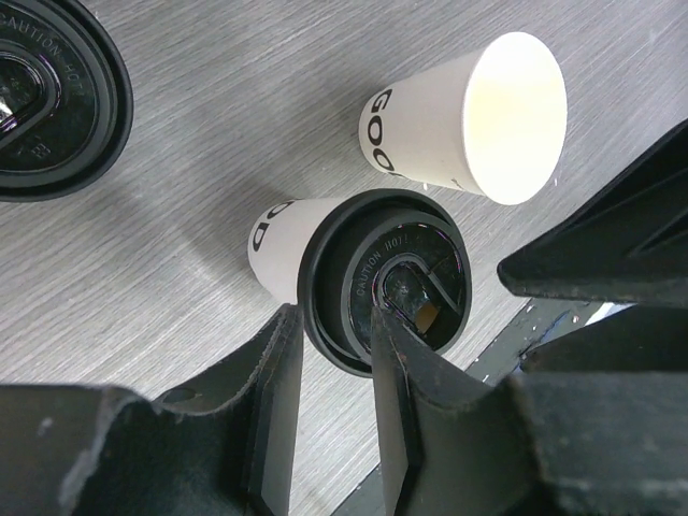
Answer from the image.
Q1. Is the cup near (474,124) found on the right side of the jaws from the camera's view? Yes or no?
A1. yes

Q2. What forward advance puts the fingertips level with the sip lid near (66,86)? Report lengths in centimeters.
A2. 7.3 centimeters

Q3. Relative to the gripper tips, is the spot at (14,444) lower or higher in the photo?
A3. lower

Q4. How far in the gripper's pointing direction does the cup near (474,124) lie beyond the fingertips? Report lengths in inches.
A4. 4.0 inches

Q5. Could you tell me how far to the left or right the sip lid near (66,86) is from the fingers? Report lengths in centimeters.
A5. 10.3 centimeters to the left

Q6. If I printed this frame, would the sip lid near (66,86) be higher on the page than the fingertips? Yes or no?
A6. yes

